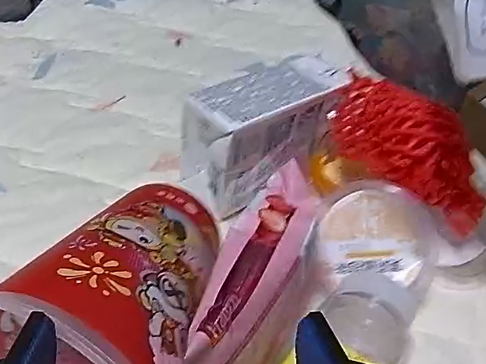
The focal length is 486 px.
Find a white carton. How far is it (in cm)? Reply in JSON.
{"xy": [254, 128], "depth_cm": 24.8}
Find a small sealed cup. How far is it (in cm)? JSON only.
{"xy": [372, 239], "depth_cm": 22.6}
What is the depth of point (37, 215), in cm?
28.4
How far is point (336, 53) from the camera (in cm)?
45.2
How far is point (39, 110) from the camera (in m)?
0.37
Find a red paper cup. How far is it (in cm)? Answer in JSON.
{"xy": [120, 294], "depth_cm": 15.3}
